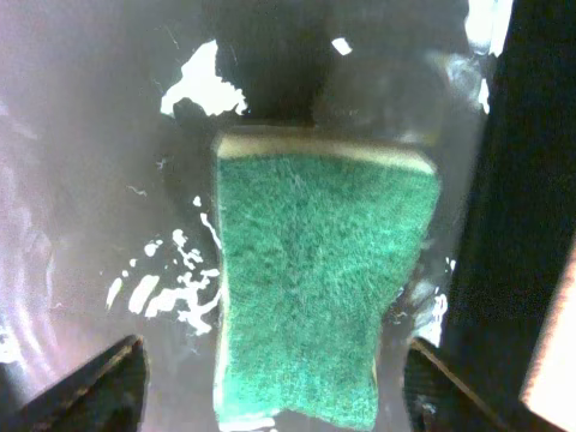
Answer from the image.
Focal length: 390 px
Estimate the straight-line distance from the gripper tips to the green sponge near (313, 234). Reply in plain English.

The fingertips are 1.3 inches from the green sponge near (313, 234).

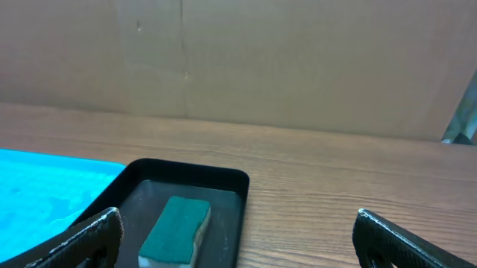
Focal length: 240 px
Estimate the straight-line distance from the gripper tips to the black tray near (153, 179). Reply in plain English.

The fingertips are 13.0 inches from the black tray near (153, 179).

